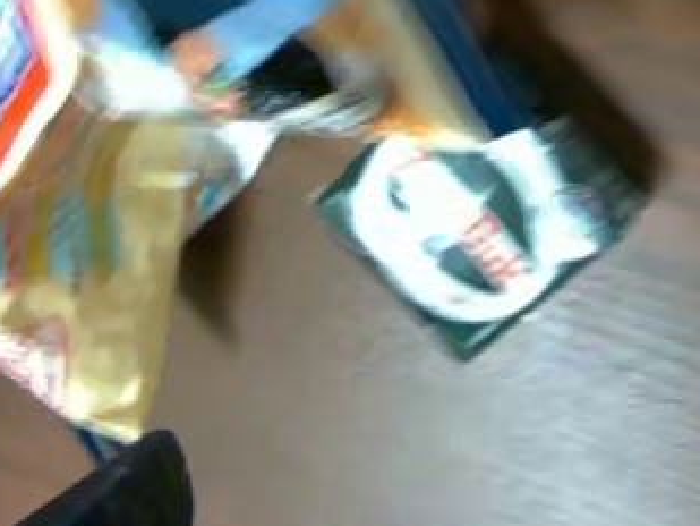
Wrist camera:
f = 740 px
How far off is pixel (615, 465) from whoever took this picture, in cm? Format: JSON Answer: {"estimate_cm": 21.1}
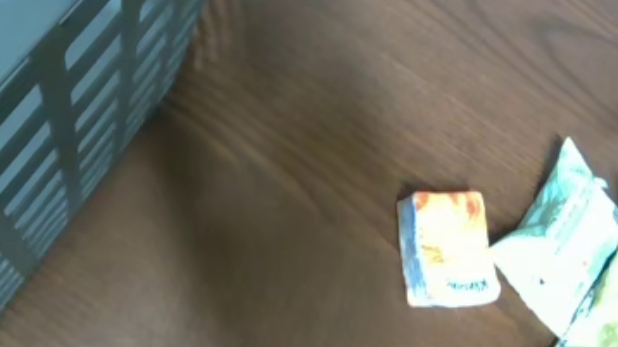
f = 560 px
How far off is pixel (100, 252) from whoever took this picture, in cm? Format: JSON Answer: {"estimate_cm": 33.1}
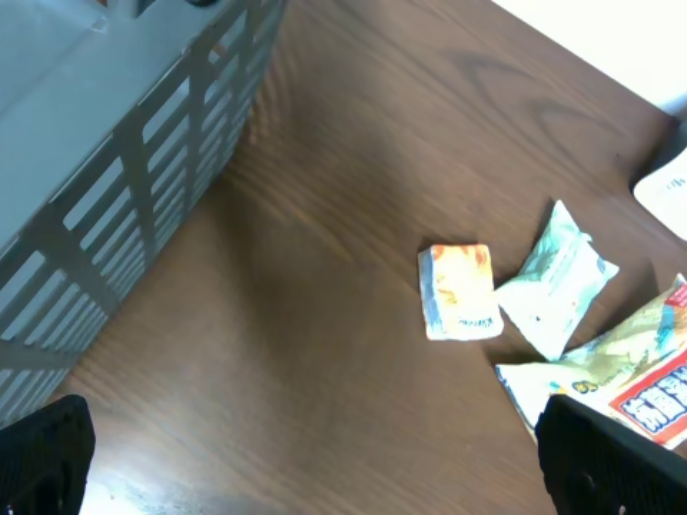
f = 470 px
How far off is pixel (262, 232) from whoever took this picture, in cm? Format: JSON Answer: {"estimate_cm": 36.6}
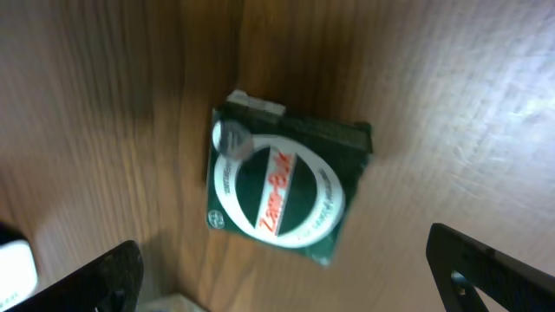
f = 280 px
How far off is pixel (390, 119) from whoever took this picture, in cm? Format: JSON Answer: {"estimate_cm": 11.5}
